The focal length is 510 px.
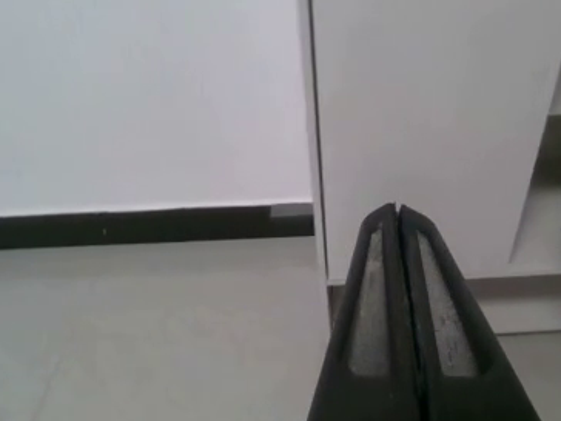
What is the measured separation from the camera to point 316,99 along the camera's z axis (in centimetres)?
44.8

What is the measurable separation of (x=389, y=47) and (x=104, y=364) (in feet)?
1.740

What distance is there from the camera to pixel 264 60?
26.44 inches

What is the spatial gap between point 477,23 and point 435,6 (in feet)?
0.127

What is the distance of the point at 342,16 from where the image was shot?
0.406m

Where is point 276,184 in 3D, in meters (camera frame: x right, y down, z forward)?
(-0.005, -0.039, 0.776)

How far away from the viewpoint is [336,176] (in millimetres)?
495

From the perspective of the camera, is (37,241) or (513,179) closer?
(513,179)

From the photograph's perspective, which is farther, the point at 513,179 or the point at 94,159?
the point at 94,159

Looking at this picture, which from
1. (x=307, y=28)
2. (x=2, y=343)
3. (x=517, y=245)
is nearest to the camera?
(x=307, y=28)

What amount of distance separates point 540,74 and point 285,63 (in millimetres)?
339

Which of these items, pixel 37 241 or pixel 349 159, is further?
pixel 37 241

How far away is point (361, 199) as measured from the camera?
20.14 inches

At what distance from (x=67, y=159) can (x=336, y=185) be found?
17.55 inches

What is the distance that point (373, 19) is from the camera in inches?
16.02

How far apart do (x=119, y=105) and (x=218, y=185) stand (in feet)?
0.555

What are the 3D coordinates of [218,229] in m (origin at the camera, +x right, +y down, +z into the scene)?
(-0.097, 0.030, 0.818)

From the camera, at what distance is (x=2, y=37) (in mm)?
681

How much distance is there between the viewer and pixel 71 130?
0.742 metres

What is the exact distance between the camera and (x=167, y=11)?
64.9 centimetres

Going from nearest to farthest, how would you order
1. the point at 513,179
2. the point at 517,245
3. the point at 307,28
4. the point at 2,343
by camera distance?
the point at 307,28 < the point at 513,179 < the point at 517,245 < the point at 2,343

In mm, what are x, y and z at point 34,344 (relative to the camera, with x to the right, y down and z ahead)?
(-326, 181, 714)

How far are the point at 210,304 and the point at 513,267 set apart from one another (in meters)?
0.418
